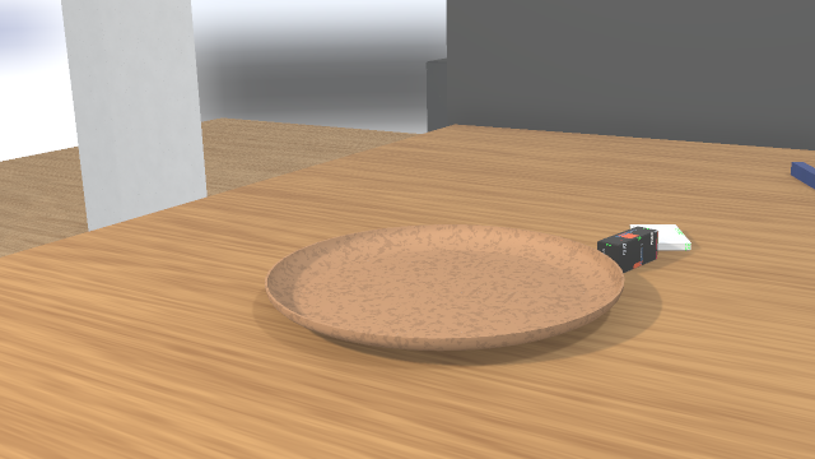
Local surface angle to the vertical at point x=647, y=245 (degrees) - 0 degrees
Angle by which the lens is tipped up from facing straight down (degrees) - 75 degrees
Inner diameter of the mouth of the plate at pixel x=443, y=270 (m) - 0.22m
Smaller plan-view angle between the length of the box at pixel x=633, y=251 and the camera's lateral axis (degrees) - 45 degrees
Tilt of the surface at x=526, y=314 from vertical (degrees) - 90 degrees
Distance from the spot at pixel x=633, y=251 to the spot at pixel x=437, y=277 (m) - 0.14m
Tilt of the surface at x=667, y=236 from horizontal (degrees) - 1 degree
